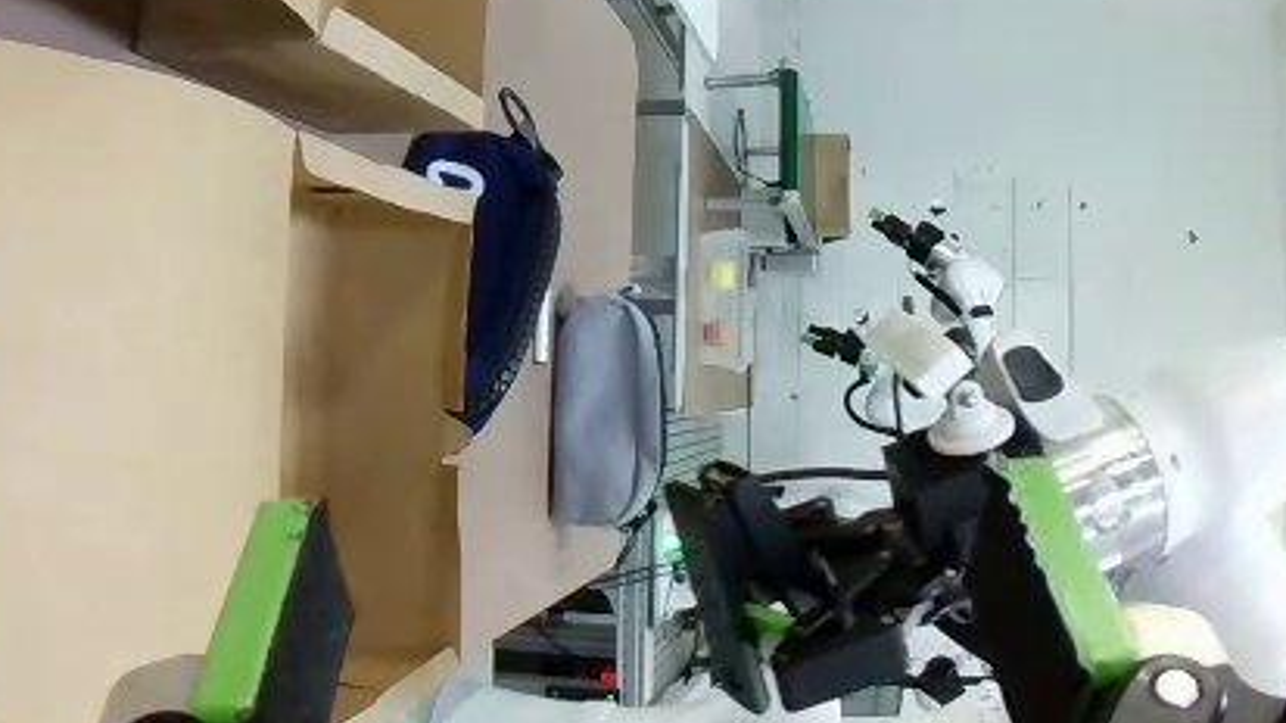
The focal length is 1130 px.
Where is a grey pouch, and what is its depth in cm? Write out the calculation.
Pixel: (608, 428)
Endpoints: (608, 297), (608, 525)
Size in pixels = 525 − 297 = 228 px
Real size ≈ 20.8 cm
Distance = focal length × real size / size in pixels = 1130 × 20.8 / 228 = 103.1 cm
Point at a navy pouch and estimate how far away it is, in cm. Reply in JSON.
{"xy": [512, 169], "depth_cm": 73.8}
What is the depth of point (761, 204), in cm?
242.8
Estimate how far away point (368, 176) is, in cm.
46.2
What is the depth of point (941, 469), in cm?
48.5
